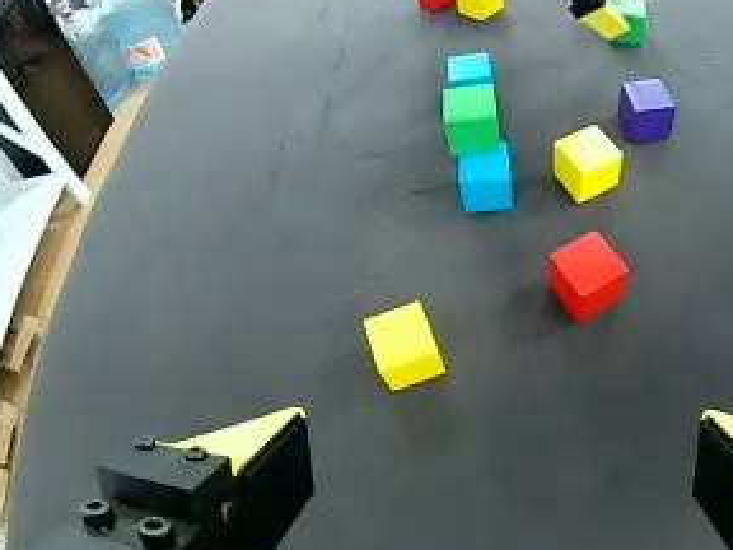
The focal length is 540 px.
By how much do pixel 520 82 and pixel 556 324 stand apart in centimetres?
20.5

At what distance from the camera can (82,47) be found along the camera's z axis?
1756 millimetres

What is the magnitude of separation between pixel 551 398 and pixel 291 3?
0.489 meters

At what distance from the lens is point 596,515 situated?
0.217 m

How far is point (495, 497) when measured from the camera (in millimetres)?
236

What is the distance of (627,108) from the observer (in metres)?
0.311

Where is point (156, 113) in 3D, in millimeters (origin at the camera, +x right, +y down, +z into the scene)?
(-213, -148, 482)

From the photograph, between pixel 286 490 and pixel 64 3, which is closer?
pixel 286 490

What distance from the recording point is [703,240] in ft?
0.886

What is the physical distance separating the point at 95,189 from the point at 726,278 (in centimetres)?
191.7

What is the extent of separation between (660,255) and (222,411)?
26.9 cm

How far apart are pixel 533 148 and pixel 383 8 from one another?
0.248 meters

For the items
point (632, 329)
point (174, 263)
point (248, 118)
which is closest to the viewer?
point (632, 329)

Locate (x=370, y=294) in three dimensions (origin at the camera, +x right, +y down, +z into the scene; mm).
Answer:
(2, 11, 314)

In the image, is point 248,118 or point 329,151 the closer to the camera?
point 329,151

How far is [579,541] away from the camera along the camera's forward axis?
21.3cm

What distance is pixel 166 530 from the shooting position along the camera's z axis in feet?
0.225

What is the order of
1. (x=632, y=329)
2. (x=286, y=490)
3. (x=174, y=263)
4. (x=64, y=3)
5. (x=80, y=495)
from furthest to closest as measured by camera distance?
1. (x=64, y=3)
2. (x=174, y=263)
3. (x=80, y=495)
4. (x=632, y=329)
5. (x=286, y=490)

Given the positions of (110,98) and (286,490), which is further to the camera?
(110,98)

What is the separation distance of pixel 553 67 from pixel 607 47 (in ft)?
0.181

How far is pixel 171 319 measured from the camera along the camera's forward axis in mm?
343

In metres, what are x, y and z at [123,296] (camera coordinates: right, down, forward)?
(-0.180, 0.019, 0.366)

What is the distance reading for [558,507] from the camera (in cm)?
22.4
